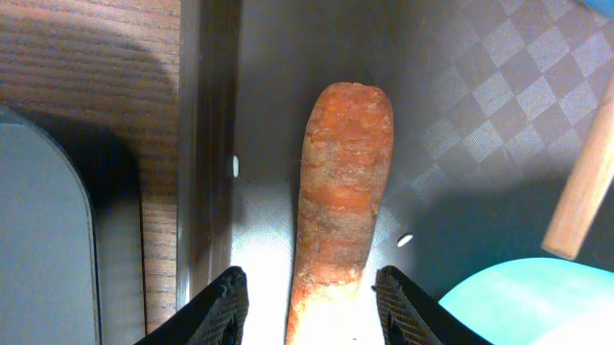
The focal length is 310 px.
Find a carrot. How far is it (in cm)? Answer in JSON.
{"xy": [348, 132], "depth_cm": 8.5}
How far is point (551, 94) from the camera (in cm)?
11.5
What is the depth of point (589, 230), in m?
0.13
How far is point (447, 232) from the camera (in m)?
0.12
